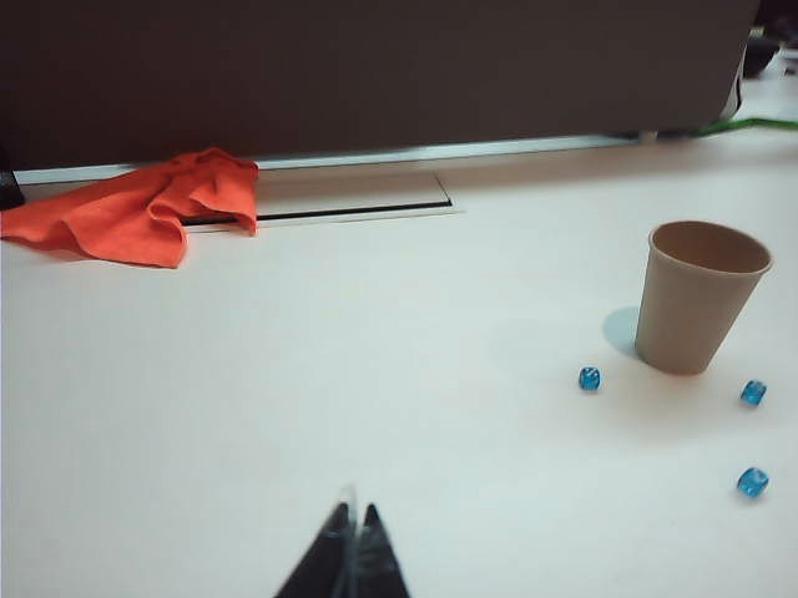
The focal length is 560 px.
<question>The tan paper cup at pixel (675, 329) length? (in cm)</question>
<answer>10.7</answer>
